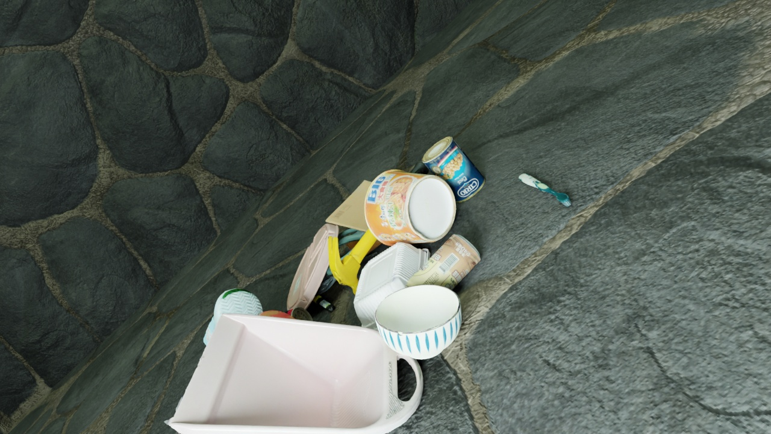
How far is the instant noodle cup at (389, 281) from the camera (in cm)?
95.8
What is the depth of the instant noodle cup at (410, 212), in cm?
103.4
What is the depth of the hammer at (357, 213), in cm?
108.4
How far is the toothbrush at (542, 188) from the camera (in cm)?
88.4
